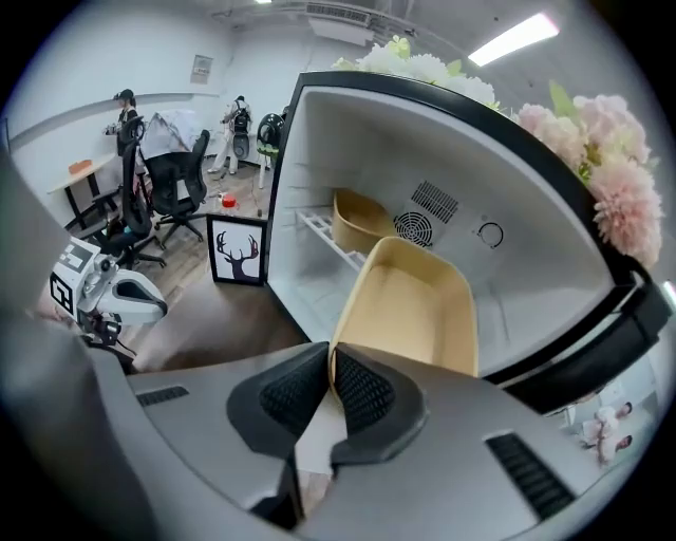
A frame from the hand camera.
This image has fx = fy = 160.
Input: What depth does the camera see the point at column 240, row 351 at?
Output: 31.8cm
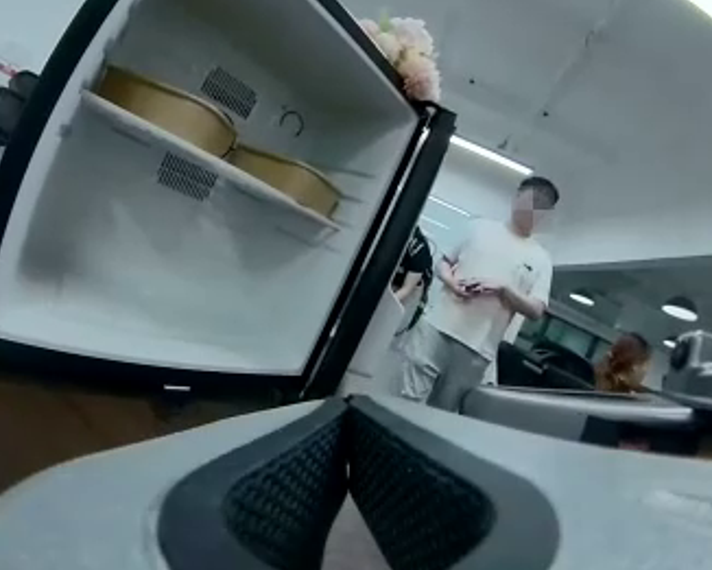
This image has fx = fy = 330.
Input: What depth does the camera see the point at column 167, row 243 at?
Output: 46.2cm
